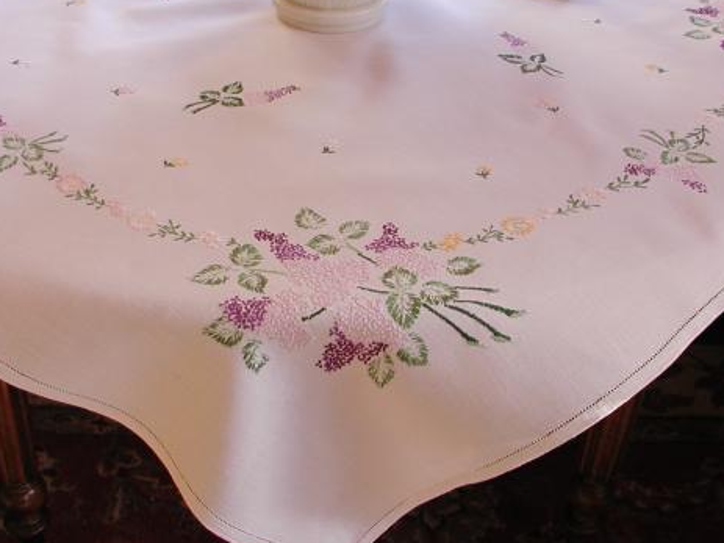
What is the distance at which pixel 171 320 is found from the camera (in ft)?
2.37

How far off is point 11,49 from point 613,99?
0.71 m

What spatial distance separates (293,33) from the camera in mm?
1151

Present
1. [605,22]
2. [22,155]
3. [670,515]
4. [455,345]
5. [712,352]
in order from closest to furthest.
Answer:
[455,345] < [22,155] < [605,22] < [670,515] < [712,352]

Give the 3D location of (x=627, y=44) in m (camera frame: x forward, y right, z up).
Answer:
(1.16, 0.34, 0.29)

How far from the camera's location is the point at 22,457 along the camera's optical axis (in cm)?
118

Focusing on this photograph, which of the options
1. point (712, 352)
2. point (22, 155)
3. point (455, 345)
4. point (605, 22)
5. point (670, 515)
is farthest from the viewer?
point (712, 352)

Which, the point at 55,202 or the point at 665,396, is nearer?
the point at 55,202

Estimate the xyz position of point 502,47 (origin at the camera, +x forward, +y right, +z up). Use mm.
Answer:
(1150, 176, 279)

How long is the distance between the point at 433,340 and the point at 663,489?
1.08 metres

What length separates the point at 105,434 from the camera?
169 centimetres

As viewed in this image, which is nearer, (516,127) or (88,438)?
(516,127)

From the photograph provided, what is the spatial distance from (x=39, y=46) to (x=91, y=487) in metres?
0.80

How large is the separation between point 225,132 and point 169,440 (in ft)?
1.17

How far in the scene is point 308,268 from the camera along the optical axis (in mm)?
766

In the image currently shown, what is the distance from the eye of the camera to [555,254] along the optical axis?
79 centimetres

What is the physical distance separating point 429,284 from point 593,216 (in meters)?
0.19

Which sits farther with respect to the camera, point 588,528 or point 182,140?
point 588,528

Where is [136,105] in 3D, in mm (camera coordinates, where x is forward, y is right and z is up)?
(993, -243, 179)

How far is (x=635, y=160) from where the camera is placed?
93 cm

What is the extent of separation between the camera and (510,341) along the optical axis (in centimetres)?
72

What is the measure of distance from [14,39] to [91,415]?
0.81m

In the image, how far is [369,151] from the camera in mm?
932
